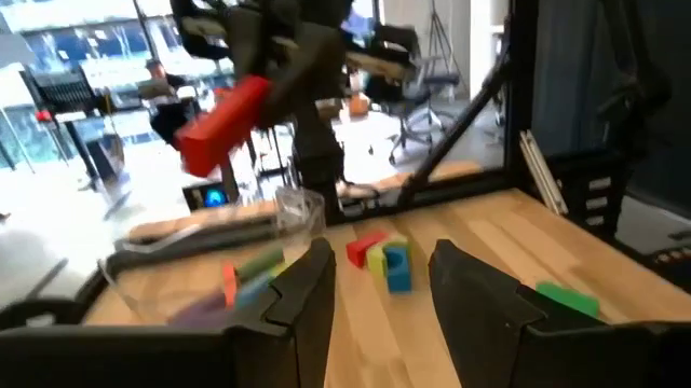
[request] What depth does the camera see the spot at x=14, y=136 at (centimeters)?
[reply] 337.0 centimeters
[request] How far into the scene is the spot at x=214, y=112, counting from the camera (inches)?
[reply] 6.2 inches
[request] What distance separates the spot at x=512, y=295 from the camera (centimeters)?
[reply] 6.9 centimeters
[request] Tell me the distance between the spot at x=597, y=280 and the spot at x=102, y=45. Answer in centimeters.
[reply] 416.5 centimeters
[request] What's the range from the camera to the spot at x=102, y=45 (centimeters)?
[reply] 326.0 centimeters
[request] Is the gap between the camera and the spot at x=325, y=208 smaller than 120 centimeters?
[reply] yes
